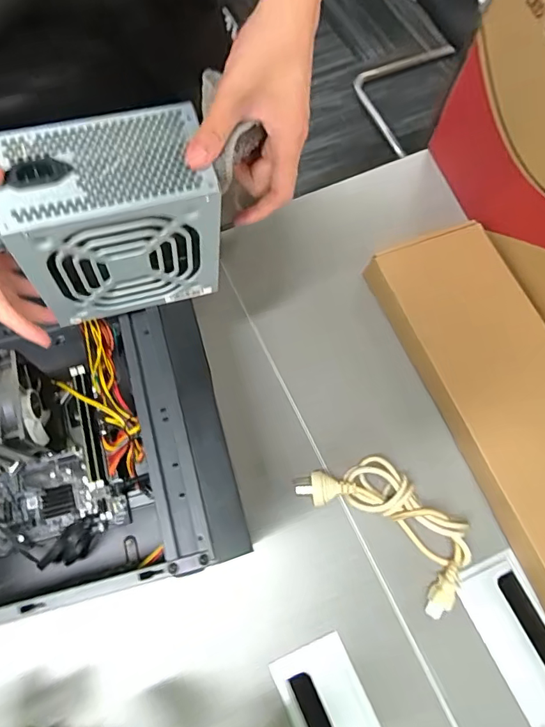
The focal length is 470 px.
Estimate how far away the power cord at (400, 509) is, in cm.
51.9
